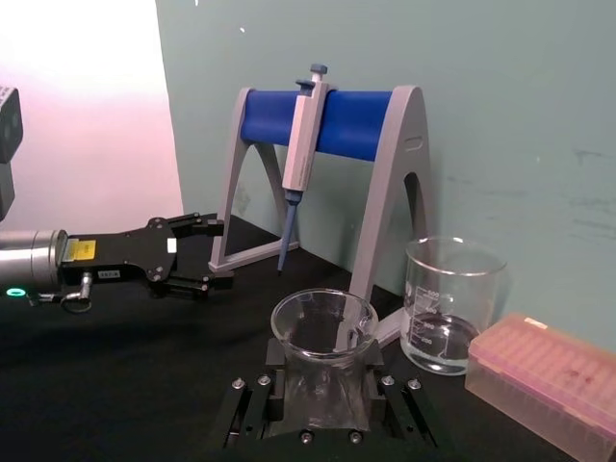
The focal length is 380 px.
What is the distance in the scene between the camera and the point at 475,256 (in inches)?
15.45

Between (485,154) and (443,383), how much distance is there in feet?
0.78

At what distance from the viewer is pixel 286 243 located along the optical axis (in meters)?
0.45

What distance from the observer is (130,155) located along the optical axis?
39.66 inches

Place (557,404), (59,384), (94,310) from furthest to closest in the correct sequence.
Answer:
(94,310) > (59,384) > (557,404)

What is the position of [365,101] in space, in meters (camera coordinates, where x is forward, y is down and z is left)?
(0.383, -0.131, -0.060)

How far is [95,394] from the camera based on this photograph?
35.8 cm

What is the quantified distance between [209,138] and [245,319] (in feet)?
1.80

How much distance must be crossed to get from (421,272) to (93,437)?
12.57 inches

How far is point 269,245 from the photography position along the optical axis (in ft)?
2.21

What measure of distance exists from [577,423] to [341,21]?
501mm

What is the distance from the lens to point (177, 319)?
47.4 centimetres

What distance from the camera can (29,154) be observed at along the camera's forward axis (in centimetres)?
88.0

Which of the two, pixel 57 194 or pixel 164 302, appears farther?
pixel 57 194

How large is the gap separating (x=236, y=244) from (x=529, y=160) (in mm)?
501

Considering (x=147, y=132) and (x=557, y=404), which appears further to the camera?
(x=147, y=132)

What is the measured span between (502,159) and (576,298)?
0.15 meters

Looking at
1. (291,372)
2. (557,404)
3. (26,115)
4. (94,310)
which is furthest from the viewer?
(26,115)

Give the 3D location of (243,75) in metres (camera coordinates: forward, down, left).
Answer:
(0.713, -0.294, 0.116)

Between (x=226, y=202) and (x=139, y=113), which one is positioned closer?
(x=226, y=202)

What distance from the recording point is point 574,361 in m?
0.32

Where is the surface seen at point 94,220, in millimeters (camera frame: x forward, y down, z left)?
(1005, -27, 562)

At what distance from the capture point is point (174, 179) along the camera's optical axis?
109.7 centimetres
